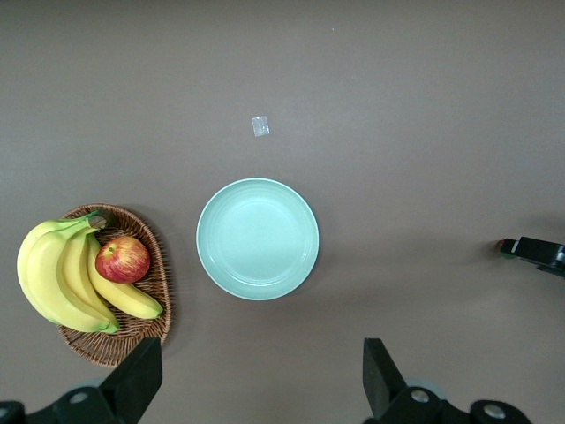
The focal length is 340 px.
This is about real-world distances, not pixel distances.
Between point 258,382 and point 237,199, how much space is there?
0.32 metres

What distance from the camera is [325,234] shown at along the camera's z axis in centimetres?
56.2

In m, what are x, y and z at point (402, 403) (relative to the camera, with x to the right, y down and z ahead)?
(0.035, 0.056, 0.102)

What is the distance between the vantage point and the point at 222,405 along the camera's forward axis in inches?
23.87

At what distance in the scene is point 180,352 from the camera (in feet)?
1.97

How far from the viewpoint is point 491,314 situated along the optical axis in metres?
0.56

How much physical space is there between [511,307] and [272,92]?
1.710ft

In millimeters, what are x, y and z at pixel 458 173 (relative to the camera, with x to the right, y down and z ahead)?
(273, -67, 536)

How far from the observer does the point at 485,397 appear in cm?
56.8

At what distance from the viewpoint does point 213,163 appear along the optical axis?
0.56 meters

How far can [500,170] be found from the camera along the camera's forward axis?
53.1cm

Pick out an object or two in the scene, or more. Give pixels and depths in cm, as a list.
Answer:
- plate [257,239]: 56.5 cm

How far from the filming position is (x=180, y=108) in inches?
21.97

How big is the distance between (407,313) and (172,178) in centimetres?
45.0

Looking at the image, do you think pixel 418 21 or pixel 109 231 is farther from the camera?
pixel 109 231

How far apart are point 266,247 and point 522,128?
0.44 meters

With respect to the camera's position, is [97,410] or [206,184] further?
[206,184]

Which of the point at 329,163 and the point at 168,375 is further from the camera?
the point at 168,375
